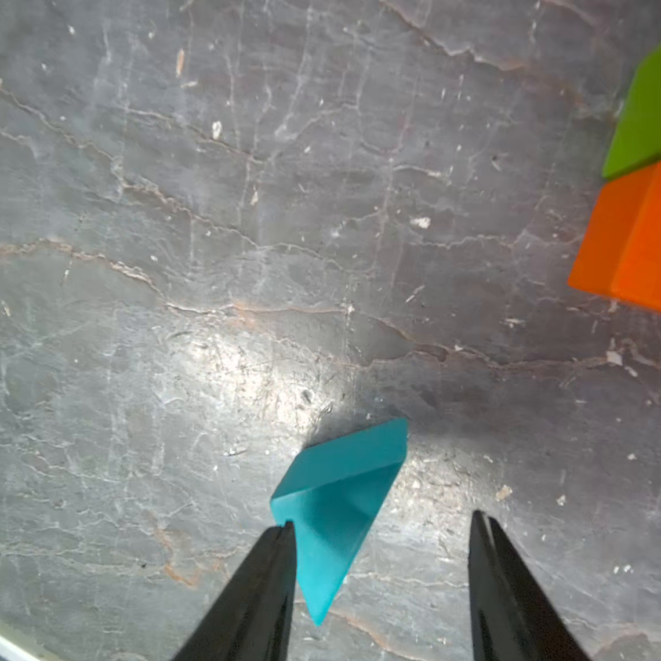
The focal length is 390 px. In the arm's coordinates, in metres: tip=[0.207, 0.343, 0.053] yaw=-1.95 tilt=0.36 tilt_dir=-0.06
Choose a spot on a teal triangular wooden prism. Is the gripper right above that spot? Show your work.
Teal triangular wooden prism: at (340, 506)
Spot straight below the gripper: (399, 477)
Gap right in the picture ≈ -0.015 m
Gap up in the picture ≈ 0.007 m, after correcting for the viewing angle (in raw pixels, the point is below the landing spot)
Picture right, in the arm's axes = (cos(yaw), sin(yaw)) = (cos(-1.95), sin(-1.95)) = (-0.370, -0.929)
Picture up, in the arm's axes = (-sin(yaw), cos(yaw)) = (0.929, -0.370)
Move = gap right · picture right + gap up · picture up = -0.015 · (-0.370, -0.929) + 0.007 · (0.929, -0.370) = (0.012, 0.011) m
Target = tip + move = (0.207, 0.343) + (0.012, 0.011) = (0.219, 0.354) m
Distance to move = √(0.012² + 0.011²) = 0.016 m
Lined up (within 0.02 m)? 0.016 < 0.02, so yes
